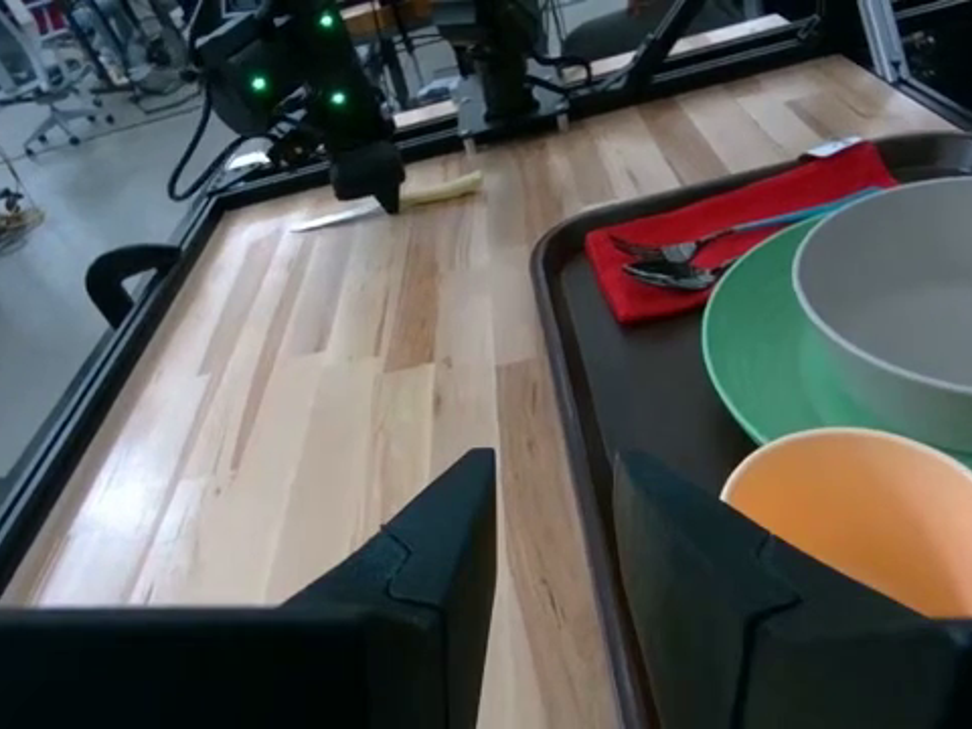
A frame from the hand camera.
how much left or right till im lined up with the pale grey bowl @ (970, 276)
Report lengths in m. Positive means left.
-0.253

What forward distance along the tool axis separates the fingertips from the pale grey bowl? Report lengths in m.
0.268

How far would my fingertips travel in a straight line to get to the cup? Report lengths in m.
0.180

